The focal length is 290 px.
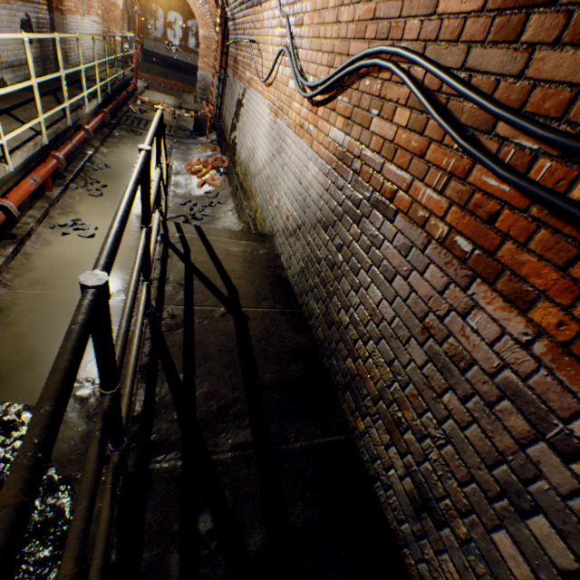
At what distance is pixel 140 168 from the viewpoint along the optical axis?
57.9 inches

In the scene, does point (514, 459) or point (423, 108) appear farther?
point (423, 108)

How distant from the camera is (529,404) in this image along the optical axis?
3.35 feet

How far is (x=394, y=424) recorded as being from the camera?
164 cm

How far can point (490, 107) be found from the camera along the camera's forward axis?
1.08m

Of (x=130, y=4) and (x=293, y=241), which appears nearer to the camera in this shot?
(x=293, y=241)

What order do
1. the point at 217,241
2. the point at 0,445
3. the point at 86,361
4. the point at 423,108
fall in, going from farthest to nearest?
the point at 217,241 → the point at 86,361 → the point at 0,445 → the point at 423,108

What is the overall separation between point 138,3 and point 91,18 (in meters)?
3.19

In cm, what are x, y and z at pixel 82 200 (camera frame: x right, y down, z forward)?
(-373, -160, 521)

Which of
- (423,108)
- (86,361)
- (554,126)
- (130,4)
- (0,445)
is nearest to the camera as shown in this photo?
(554,126)

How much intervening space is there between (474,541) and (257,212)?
14.6 feet

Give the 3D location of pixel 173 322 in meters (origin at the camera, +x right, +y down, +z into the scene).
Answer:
(-0.95, 0.26, 2.36)

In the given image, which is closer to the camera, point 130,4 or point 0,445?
point 0,445

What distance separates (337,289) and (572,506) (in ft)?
5.33

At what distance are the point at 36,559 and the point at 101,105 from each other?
9.81 m

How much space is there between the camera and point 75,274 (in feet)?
12.5

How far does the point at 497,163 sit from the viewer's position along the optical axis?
1052 mm

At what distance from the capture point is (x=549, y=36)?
3.11ft

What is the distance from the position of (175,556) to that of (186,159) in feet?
28.0

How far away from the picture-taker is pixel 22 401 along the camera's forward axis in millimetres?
2498

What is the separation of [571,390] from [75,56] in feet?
45.9

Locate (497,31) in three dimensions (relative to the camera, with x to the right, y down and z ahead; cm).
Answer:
(79, -99, 111)

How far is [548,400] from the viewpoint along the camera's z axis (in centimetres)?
97
